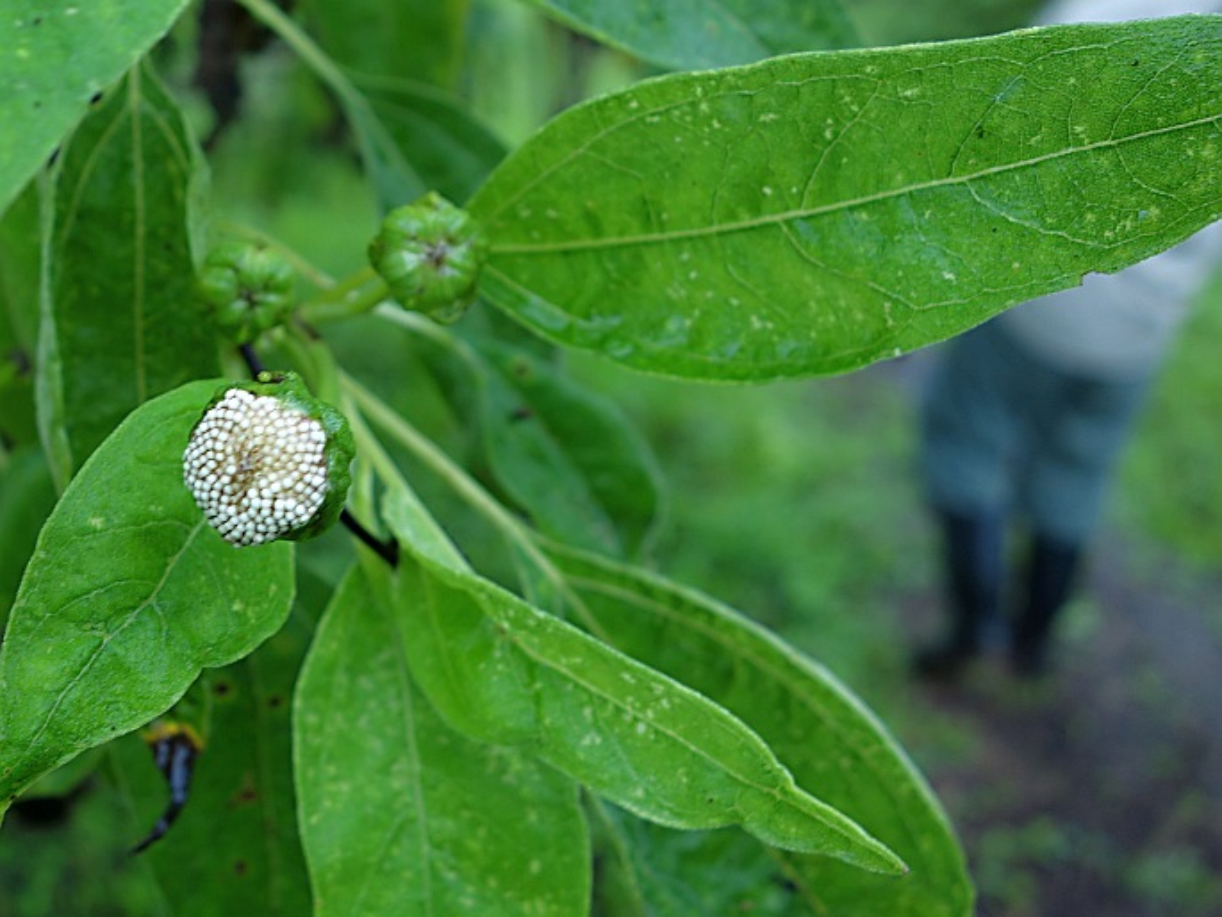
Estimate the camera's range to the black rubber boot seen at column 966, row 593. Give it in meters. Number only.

4.52

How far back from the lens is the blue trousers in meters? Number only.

4.41

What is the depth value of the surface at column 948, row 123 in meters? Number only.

1.57

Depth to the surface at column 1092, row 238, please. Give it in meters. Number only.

1.55

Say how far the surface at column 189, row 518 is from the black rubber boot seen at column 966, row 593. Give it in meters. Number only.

3.17

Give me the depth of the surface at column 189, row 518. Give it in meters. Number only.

1.55

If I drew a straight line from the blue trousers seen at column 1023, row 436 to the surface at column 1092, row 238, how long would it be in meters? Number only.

2.91

